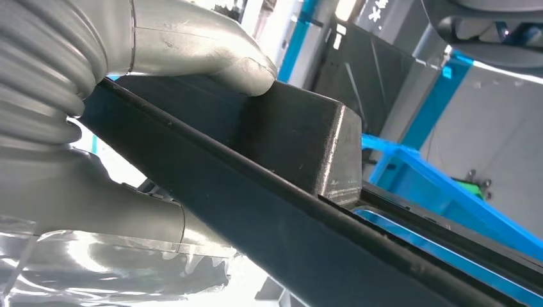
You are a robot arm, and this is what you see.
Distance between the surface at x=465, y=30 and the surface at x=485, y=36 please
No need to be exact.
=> About 2 cm.
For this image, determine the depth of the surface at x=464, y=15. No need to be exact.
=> About 26 cm.
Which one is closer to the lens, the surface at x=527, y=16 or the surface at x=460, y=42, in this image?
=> The surface at x=527, y=16.
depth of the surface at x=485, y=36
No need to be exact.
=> About 25 cm.
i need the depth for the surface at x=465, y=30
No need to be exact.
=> About 27 cm.
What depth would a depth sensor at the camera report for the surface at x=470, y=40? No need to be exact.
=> About 27 cm.
